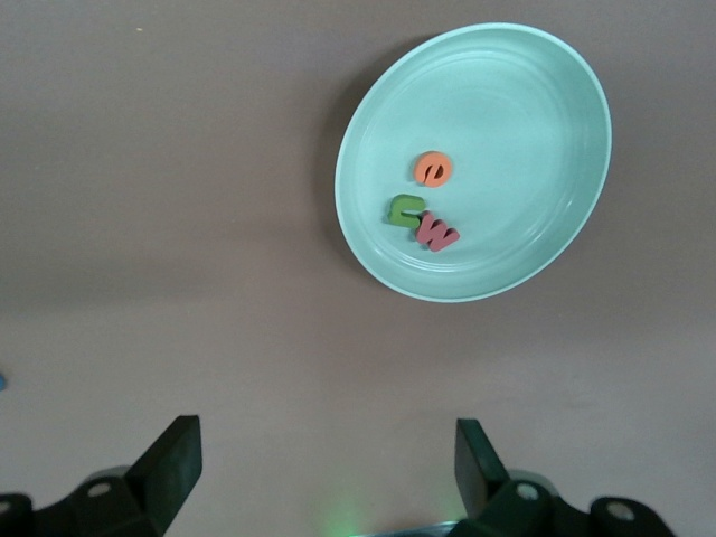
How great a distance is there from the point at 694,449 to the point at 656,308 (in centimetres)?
27.3

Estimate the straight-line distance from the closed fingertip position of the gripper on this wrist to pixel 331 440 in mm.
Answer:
309

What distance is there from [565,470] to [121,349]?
523 mm

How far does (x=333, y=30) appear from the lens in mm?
265

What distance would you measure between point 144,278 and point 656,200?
41.9 cm

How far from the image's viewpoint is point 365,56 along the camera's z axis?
0.900 ft

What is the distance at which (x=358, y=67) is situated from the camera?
27.7cm

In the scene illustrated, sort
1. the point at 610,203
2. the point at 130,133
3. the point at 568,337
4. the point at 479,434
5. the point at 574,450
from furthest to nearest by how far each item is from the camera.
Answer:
the point at 574,450 → the point at 568,337 → the point at 610,203 → the point at 130,133 → the point at 479,434

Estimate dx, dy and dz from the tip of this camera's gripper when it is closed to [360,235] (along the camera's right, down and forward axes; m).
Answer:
(0.011, -0.085, 0.155)

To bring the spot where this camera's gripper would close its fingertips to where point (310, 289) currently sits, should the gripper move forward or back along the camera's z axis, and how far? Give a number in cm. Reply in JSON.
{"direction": "forward", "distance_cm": 19.1}

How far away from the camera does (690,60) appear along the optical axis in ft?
1.00

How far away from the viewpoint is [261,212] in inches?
12.45

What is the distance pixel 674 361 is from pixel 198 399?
19.45 inches

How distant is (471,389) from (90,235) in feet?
1.20

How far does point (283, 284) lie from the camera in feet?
1.15

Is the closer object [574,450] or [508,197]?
[508,197]

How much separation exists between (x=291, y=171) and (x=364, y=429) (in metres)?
0.28

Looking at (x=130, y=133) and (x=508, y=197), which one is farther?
(x=508, y=197)

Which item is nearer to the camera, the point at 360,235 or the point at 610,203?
the point at 360,235

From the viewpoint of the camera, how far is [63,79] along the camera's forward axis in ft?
0.84

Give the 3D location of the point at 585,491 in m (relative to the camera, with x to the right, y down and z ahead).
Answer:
(0.299, 0.294, 0.570)

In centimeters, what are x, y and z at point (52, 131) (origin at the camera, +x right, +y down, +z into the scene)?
(-19.5, -8.8, 27.0)

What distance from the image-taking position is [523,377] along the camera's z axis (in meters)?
0.44

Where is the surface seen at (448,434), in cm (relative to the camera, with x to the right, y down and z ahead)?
(9.5, 17.9, 47.0)

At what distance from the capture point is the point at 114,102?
0.877ft

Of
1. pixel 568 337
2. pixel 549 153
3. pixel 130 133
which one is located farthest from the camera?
pixel 568 337

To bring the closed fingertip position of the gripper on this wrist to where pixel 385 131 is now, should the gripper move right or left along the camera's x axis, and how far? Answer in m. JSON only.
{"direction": "right", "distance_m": 0.028}
